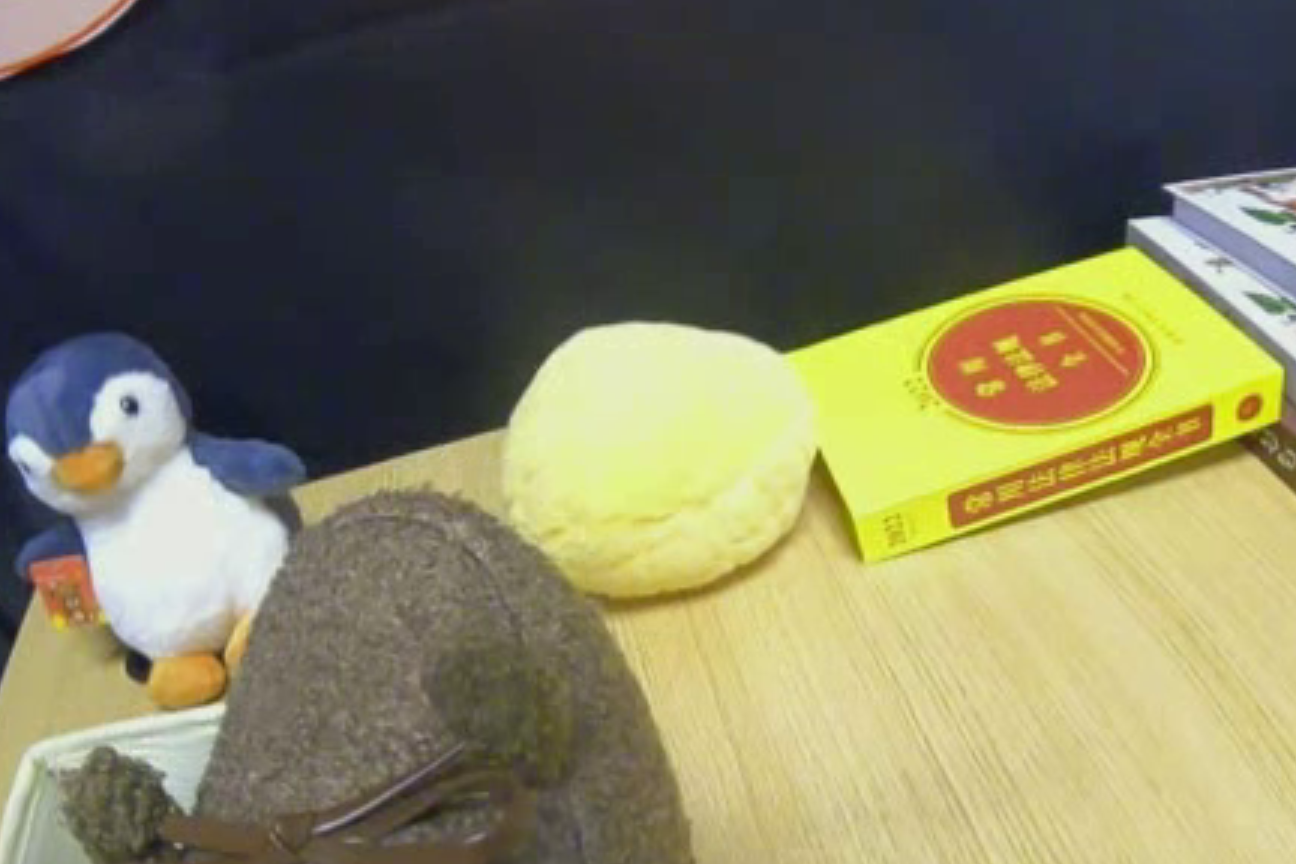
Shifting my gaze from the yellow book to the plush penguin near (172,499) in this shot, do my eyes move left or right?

Left

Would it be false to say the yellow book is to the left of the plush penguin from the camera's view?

Yes

